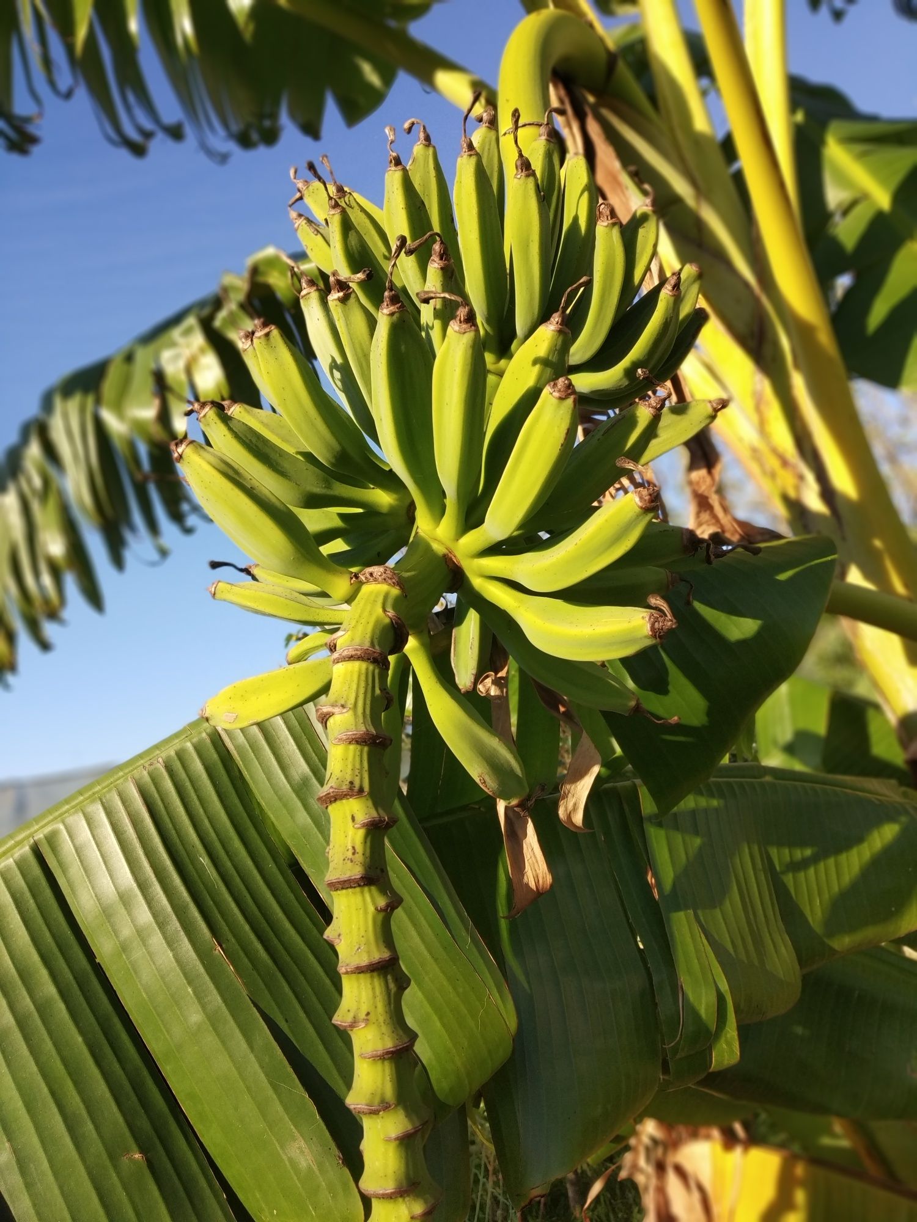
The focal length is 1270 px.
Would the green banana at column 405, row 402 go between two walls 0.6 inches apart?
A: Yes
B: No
B
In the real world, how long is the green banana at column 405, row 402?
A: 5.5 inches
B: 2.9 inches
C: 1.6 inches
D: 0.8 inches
A
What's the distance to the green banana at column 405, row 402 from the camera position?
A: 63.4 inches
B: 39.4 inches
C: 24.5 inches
C
